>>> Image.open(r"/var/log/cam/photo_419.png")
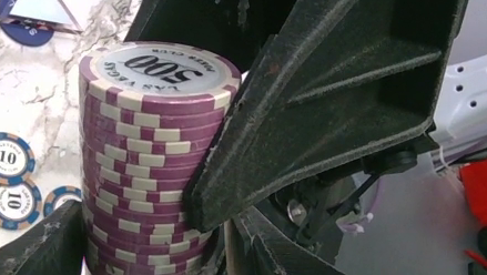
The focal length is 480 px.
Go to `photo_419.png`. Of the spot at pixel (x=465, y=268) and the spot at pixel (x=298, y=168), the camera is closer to the spot at pixel (x=298, y=168).
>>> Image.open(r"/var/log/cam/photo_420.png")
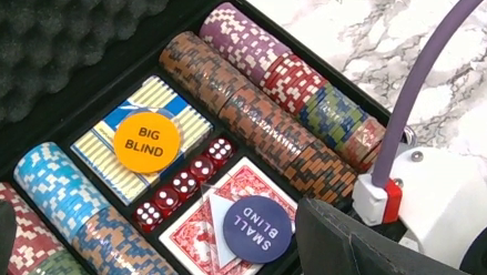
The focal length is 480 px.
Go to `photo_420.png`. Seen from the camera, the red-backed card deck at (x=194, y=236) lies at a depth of 336 mm.
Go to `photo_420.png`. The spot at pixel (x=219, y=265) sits 325 mm from the camera.
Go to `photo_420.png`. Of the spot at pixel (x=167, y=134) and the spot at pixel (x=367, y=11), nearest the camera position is the spot at pixel (x=167, y=134).
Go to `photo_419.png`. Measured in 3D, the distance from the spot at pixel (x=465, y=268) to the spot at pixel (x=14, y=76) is 728 mm.
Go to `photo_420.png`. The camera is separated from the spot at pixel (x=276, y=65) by 380 mm.
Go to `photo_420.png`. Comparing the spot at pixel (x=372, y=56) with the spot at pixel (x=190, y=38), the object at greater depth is the spot at pixel (x=372, y=56).
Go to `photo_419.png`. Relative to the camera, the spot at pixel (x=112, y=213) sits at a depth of 113 mm.
